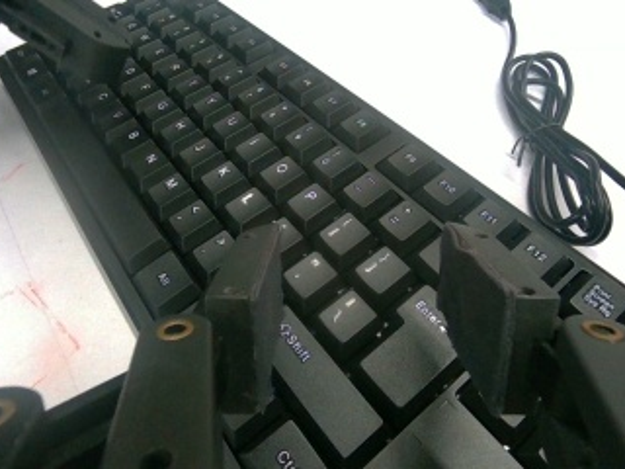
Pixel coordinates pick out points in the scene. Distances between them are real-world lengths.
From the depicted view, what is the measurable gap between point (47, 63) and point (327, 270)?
206mm

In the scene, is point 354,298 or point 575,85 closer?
point 354,298

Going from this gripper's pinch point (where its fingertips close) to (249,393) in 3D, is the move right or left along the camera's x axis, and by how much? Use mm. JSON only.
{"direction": "left", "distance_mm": 23}

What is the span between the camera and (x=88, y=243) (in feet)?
0.594

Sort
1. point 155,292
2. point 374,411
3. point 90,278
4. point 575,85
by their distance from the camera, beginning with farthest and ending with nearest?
point 575,85, point 90,278, point 155,292, point 374,411

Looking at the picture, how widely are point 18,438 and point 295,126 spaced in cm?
15.2

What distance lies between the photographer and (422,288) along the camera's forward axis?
13.2 cm

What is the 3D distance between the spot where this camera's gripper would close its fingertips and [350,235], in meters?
0.034

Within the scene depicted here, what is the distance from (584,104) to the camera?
8.18 inches

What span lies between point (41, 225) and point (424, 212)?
0.537ft

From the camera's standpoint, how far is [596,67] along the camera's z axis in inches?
8.80

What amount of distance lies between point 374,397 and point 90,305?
0.113 meters

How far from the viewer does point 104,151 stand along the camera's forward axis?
0.189 metres

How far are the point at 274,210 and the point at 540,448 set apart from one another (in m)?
0.109

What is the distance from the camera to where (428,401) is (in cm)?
11.7

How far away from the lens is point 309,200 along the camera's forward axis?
6.15 inches

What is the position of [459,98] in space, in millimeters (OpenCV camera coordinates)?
(76, -70, 217)

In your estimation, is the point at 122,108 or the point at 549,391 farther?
the point at 122,108

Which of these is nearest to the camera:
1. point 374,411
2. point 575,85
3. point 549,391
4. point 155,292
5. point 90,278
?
point 549,391

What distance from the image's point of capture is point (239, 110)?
19.6cm

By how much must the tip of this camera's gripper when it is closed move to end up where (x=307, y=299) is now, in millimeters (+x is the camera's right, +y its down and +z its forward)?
(-13, 14, 22)

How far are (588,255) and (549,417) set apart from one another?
0.116 meters

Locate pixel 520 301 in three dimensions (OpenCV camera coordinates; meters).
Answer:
(0.033, 0.011, 0.067)

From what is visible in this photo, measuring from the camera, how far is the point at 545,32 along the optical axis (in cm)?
24.5

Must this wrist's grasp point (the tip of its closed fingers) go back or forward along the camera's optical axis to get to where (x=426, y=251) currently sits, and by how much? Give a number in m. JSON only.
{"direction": "forward", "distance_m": 0.027}

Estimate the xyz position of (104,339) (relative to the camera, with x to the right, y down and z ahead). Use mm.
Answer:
(-75, 38, 155)

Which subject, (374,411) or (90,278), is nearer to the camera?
(374,411)
